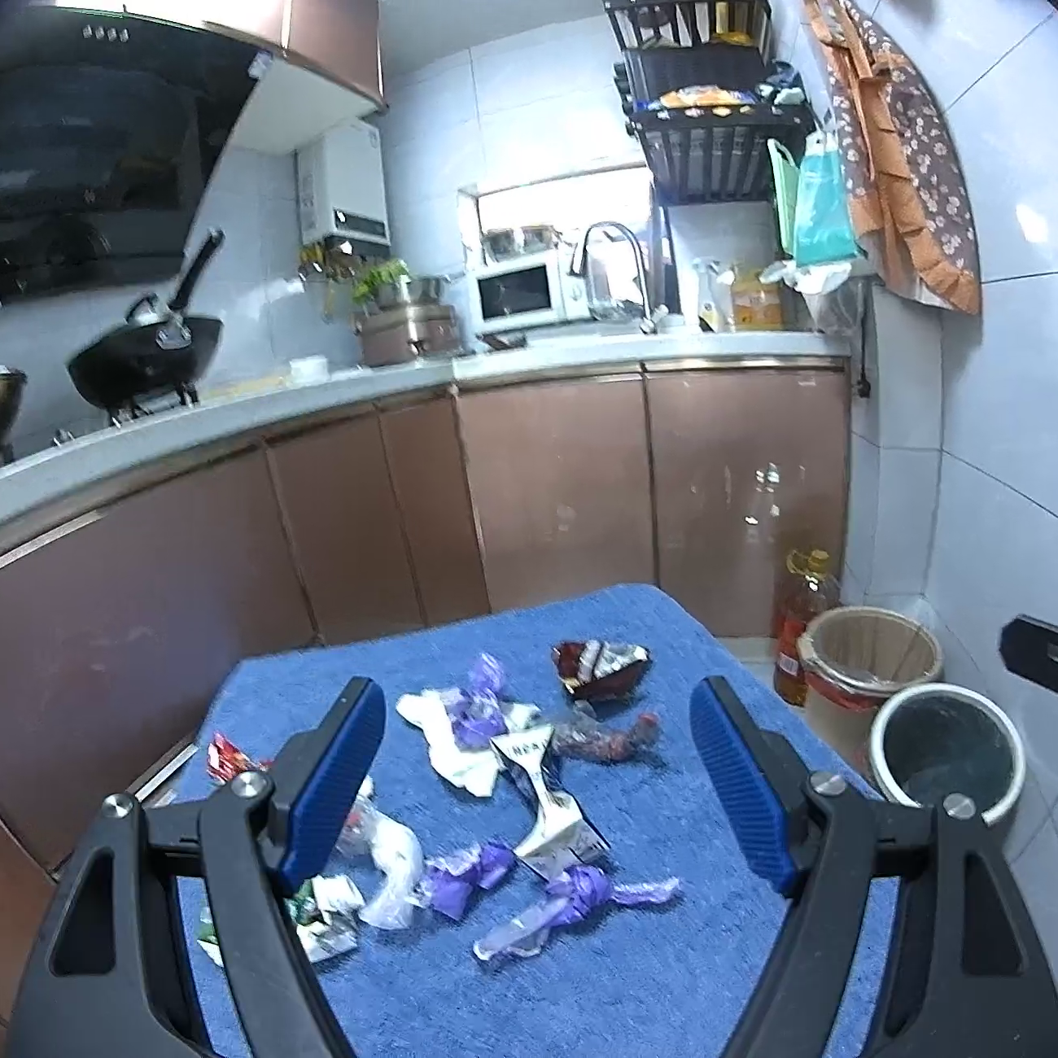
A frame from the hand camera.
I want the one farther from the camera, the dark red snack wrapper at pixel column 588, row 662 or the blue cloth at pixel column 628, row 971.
dark red snack wrapper
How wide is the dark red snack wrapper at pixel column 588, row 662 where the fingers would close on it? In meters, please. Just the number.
0.082
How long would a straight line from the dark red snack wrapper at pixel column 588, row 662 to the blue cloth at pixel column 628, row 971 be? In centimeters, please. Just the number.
29.5
